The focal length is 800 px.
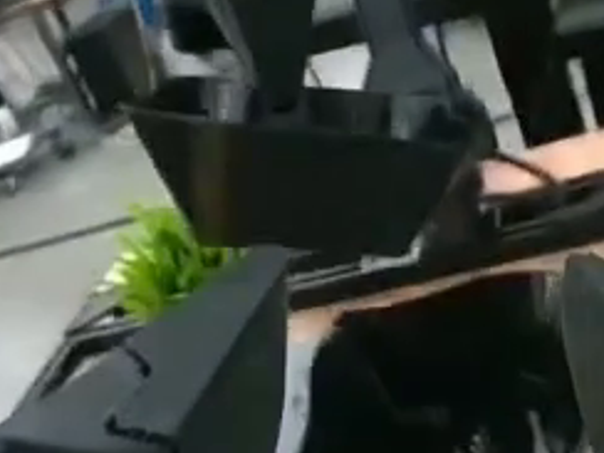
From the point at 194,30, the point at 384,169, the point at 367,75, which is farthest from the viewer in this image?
the point at 367,75

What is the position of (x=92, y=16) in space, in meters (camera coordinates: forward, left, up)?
(4.455, 1.159, 1.176)

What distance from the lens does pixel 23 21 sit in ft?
14.423

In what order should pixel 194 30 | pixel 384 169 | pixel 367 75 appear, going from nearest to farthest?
pixel 384 169
pixel 194 30
pixel 367 75

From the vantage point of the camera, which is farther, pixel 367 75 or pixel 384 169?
pixel 367 75

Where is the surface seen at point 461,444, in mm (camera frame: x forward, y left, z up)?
(265, -52, -70)

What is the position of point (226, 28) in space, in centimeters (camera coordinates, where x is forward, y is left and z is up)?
(26.2, 2.5, 6.5)

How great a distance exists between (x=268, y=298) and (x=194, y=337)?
0.013 metres

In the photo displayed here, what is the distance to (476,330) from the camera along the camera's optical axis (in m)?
0.282

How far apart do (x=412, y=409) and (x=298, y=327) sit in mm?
370

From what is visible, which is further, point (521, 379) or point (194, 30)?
point (194, 30)

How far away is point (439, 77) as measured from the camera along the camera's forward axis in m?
0.558

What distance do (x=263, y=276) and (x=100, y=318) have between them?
0.682 m

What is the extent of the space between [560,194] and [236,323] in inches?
22.75

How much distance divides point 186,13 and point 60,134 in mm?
4258

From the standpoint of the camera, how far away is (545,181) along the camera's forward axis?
641 mm

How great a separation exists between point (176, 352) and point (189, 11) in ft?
0.935

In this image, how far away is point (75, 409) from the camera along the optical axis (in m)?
0.066

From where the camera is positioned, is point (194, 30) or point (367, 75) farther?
point (367, 75)

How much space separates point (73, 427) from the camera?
0.064m

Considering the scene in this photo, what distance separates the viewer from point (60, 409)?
6.7 cm

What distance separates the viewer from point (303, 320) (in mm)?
658

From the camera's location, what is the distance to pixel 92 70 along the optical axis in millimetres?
4348
